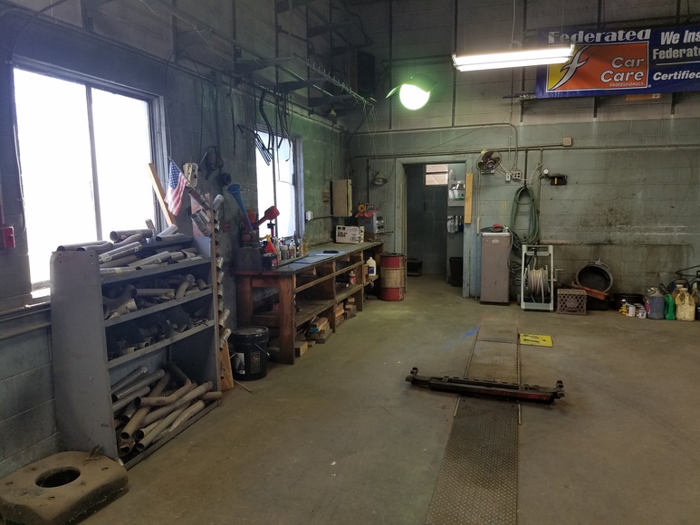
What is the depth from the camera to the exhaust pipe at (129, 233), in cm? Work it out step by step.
Edge pixels: (109, 237), (153, 233)
True span across the line of sight ≈ 27.4 cm
Span in pixels = √((153 − 109)² + (237 − 233)²) = 44 px
Focal length ≈ 530 px
Depth = focal length × true span / span in pixels = 530 × 27.4 / 44 = 330.0 cm
